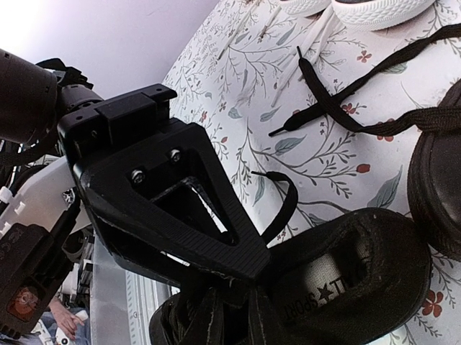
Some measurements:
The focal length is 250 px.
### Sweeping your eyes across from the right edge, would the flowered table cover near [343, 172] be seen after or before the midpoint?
before

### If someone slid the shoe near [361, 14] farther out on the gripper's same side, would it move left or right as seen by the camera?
right

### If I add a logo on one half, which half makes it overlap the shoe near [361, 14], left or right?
right

